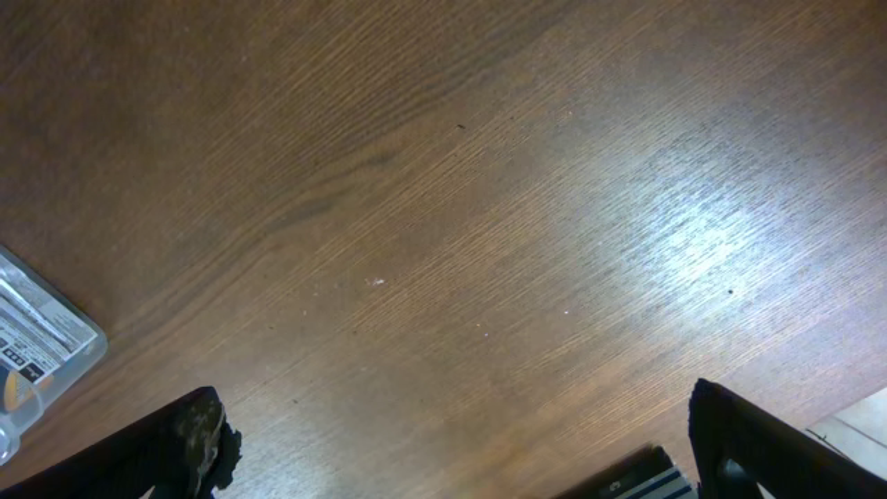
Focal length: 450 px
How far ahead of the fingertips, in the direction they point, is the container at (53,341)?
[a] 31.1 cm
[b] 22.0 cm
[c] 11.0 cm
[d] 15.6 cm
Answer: d
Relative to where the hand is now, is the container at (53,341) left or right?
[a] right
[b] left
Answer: b
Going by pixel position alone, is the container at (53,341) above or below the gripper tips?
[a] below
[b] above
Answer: b
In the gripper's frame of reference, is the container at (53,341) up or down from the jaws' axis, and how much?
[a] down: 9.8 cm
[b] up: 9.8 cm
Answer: a
